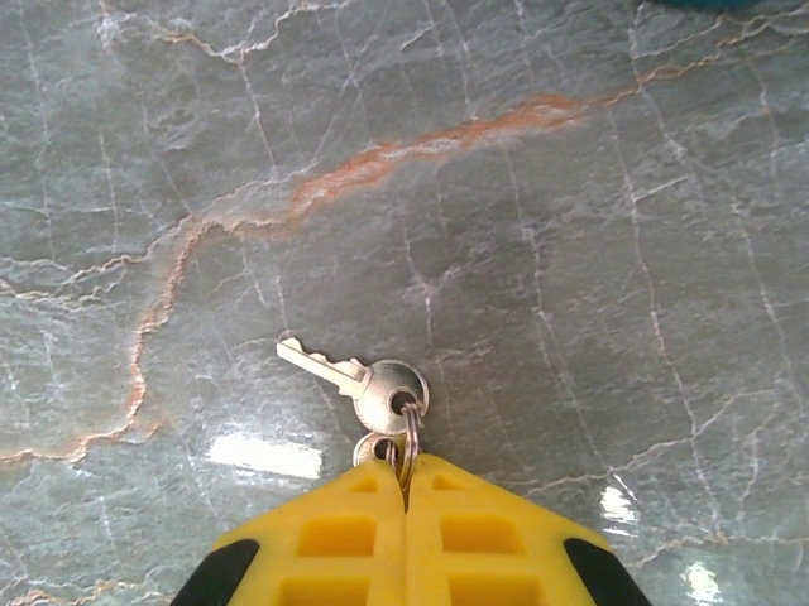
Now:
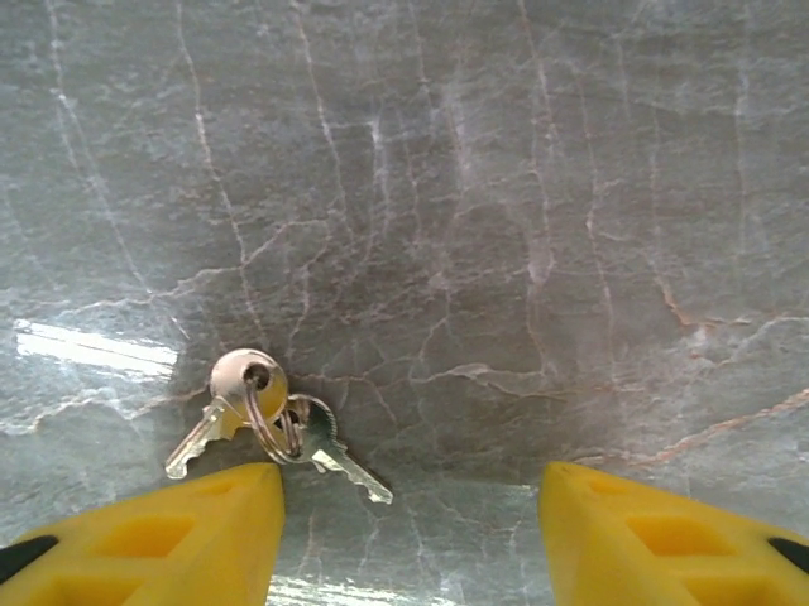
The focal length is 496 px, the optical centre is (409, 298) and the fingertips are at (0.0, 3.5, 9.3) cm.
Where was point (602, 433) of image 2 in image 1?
out of view
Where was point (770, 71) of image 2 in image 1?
out of view
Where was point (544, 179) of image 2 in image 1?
out of view
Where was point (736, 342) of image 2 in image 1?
out of view
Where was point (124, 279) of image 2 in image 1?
[585, 458]
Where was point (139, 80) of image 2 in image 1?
[603, 290]
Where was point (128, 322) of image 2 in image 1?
[588, 495]
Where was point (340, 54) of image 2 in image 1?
[779, 244]
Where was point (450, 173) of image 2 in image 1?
out of view
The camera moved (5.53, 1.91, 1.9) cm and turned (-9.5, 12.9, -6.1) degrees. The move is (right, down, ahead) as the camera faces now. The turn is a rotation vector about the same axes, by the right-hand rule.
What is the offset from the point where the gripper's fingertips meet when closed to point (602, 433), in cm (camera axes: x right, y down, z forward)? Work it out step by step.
Same point in image 1: out of view, so can't triangulate
Depth ≈ 9.7 cm
Right of the camera = (x - centre x) * depth / focal length = (602 - 409) * 9.7 / 496 = 3.8 cm
Down from the camera = (y - centre y) * depth / focal length = (433 - 298) * 9.7 / 496 = 2.6 cm
Offset = (right, down, depth) - fingertips = (3.8, 2.6, 9.7) - (0.0, 3.5, 9.3) = (3.8, -0.9, 0.4) cm
If I closed now, would that point be between the fingertips? maybe
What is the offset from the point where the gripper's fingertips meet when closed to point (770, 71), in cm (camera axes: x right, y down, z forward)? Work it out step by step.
Same point in image 1: out of view, so can't triangulate
Depth ≈ 8.2 cm
Right of the camera = (x - centre x) * depth / focal length = (770 - 409) * 8.2 / 496 = 6.0 cm
Down from the camera = (y - centre y) * depth / focal length = (71 - 298) * 8.2 / 496 = -3.8 cm
Offset = (right, down, depth) - fingertips = (6.0, -3.8, 8.2) - (0.0, 3.5, 9.3) = (6.0, -7.3, -1.1) cm
If I closed now, would that point be between the fingertips? no
